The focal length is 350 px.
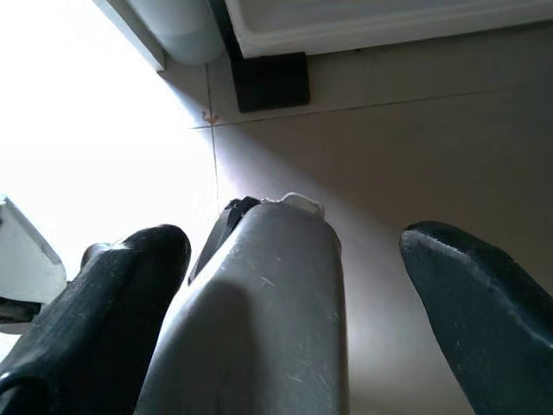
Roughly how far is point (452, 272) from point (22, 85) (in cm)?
78.3

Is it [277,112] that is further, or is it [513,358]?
[277,112]

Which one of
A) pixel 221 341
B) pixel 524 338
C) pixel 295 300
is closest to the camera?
pixel 524 338

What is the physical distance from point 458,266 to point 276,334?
0.170 feet

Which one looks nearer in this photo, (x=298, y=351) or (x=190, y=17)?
(x=298, y=351)

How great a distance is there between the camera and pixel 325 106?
1.772 feet

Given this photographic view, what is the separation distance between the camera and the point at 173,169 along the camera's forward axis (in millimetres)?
571

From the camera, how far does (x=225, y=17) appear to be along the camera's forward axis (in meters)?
0.420

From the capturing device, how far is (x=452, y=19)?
1.491 feet

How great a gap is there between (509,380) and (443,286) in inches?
0.91

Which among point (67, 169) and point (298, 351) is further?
point (67, 169)

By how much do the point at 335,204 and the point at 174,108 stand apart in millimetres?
310

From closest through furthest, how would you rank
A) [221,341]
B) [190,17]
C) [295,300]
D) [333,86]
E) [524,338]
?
1. [524,338]
2. [221,341]
3. [295,300]
4. [190,17]
5. [333,86]

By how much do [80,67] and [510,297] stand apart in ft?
2.372

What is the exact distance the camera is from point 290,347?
9.7 cm

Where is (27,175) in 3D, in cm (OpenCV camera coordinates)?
(-44.9, -5.0, 61.4)

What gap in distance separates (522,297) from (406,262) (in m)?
0.040

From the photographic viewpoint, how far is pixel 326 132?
0.539m

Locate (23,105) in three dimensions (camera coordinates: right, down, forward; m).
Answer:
(-0.464, -0.178, 0.626)

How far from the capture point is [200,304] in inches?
3.97

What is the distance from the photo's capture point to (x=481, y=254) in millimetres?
71

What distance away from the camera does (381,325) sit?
50.9 centimetres

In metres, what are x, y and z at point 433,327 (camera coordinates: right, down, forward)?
(0.039, 0.031, 0.088)
